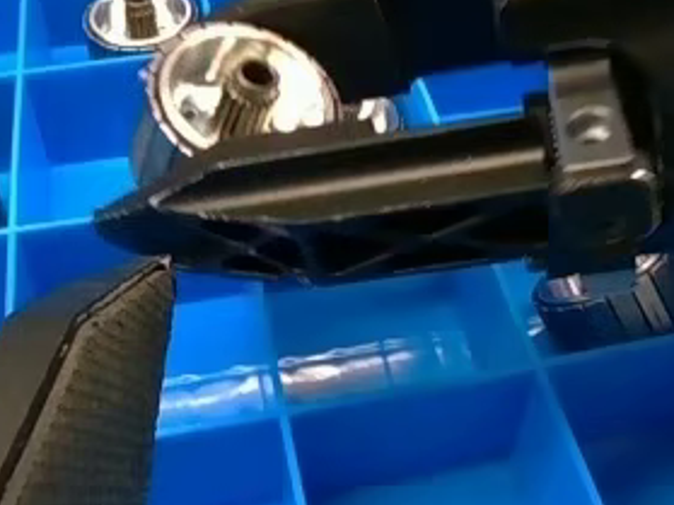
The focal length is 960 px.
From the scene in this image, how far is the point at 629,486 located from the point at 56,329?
0.513 feet

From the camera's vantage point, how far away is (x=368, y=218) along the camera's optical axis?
0.134 m

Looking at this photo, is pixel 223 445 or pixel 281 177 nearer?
pixel 281 177

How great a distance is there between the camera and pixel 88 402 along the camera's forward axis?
0.082 m

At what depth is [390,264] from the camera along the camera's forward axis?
147mm

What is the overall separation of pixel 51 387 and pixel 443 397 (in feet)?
0.385

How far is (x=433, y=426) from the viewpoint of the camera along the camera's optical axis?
0.194 meters

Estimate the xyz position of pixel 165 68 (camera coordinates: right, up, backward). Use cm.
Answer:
(-2.9, 3.1, -16.1)

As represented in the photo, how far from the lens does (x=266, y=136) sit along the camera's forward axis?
14.0cm

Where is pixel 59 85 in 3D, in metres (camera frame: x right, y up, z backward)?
(-0.070, 0.043, -0.240)

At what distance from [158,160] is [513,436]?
0.313ft

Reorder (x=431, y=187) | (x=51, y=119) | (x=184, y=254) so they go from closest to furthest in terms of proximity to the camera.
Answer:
(x=431, y=187)
(x=184, y=254)
(x=51, y=119)

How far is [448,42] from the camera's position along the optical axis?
0.182 metres

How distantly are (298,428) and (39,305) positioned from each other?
3.92 inches

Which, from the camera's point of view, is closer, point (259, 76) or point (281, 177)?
point (281, 177)

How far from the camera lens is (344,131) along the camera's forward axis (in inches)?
5.40

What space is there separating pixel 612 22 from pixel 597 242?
3.2cm

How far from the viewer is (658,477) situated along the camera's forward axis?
20.9 cm

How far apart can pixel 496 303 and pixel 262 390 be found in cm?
5.5

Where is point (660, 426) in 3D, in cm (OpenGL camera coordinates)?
(7.2, -3.8, -21.4)

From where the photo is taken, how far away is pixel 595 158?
0.406ft

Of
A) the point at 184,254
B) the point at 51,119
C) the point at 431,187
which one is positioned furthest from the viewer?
the point at 51,119
